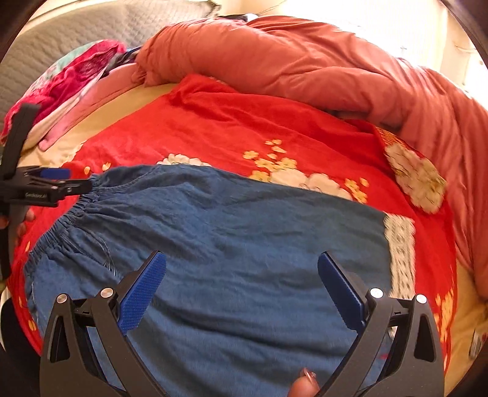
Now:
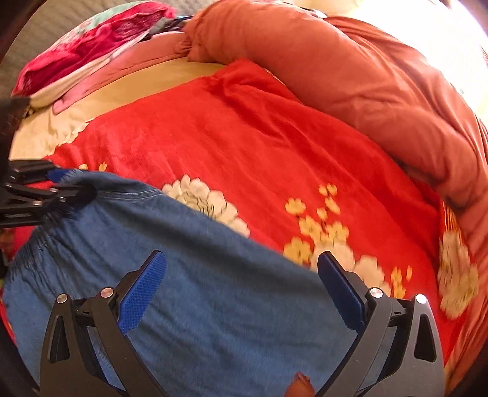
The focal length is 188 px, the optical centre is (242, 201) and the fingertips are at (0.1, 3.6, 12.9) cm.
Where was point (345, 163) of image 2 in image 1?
[282, 122]
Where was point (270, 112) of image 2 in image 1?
[219, 105]
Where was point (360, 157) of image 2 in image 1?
[293, 115]
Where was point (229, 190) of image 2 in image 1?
[202, 156]
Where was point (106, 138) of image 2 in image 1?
[103, 148]
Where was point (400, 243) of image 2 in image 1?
[347, 164]
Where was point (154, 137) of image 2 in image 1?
[140, 139]
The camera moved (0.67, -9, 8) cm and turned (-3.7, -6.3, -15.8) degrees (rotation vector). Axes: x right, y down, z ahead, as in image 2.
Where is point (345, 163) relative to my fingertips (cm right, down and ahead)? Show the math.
In image 1: (282, 122)
Lens distortion: large, but it has little effect on this depth
Corrected for the turn = (282, 122) rotated by (3.7, 6.3, 15.8) degrees = (329, 122)
Parallax in y = 122 − 163 = -41 px
Pixels from centre = 122 − 201 = -79 px
Depth = (focal length × move down − pixels from centre × move ahead) / parallax = (188 × (-9) − (-79) × 8) / (-41) = (-1692 − (-632)) / (-41) = -1060 / (-41) = 25.9 cm
Right of the camera ≈ 16.3 cm
Down from the camera ≈ -6.0 cm
Offset = (right, down, depth) − fingertips = (16.3, -6.0, 25.9) − (0.1, 3.6, 12.9) = (16.2, -9.6, 13.0) cm
Between the fingers? no
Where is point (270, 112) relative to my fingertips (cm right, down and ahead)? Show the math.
In image 1: (219, 105)
Lens distortion: too large to triangulate
Depth by eye ≈ 28.6 cm
Right of the camera ≈ 4.6 cm
Down from the camera ≈ -14.8 cm
Offset = (right, down, depth) − fingertips = (4.6, -14.8, 28.6) − (0.1, 3.6, 12.9) = (4.5, -18.4, 15.7) cm
Between the fingers? no
